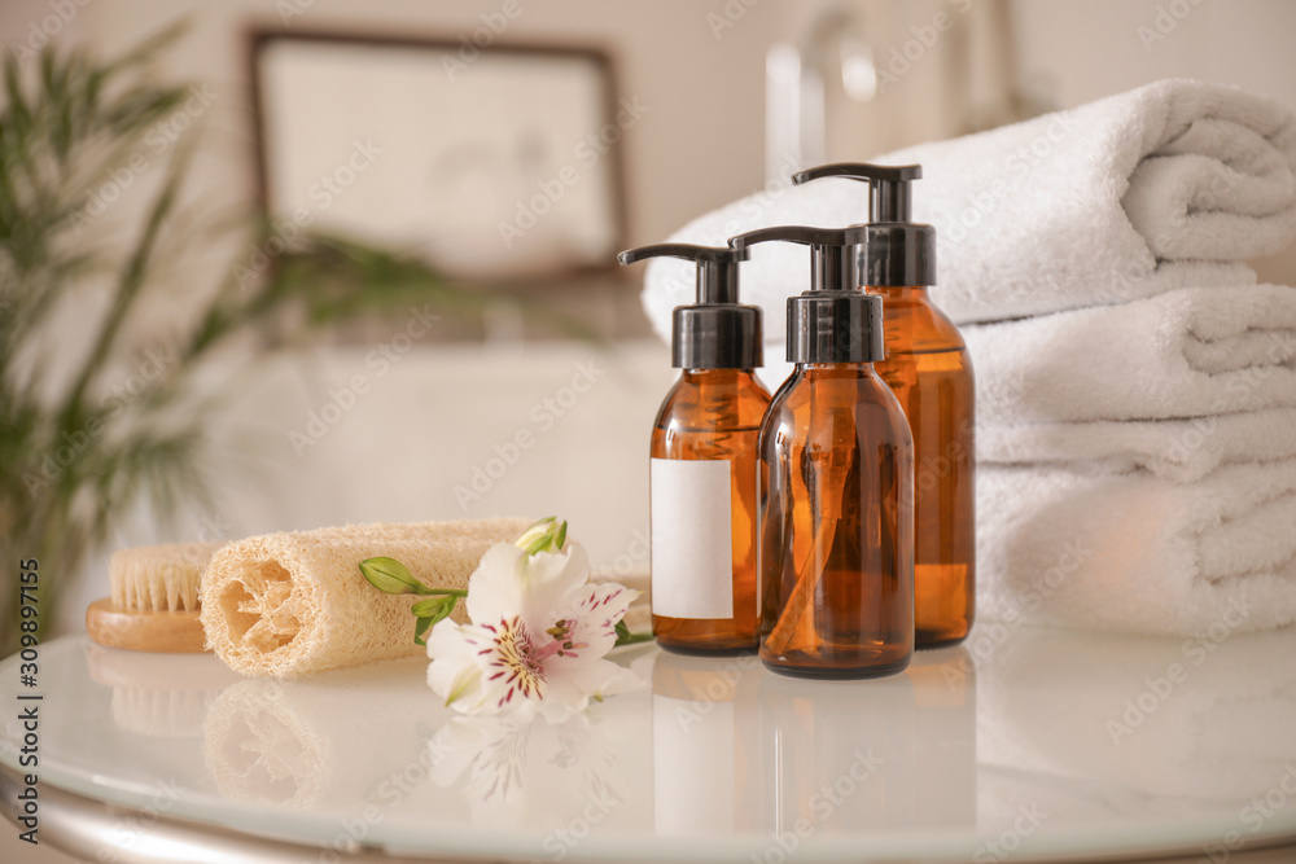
Looking through the camera, the loofah sponge is about 673 millimetres away.
A grasp on the wooden brush requires a jaw opening of about 55 millimetres.
Along its longest axis, the loofah sponge measures 134 millimetres.
The real-world width of the loofah sponge is close to 54 millimetres.
